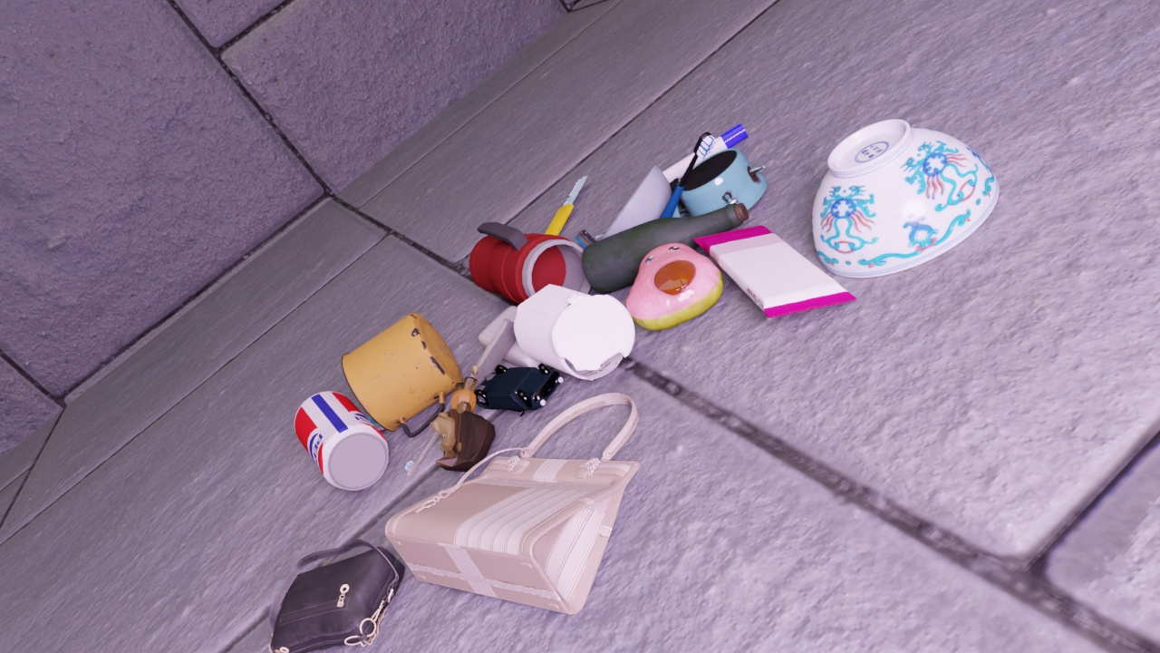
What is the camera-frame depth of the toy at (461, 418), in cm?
76.4
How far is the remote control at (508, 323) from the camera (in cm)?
89.3
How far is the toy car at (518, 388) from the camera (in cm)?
79.1
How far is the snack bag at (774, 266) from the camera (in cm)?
70.3
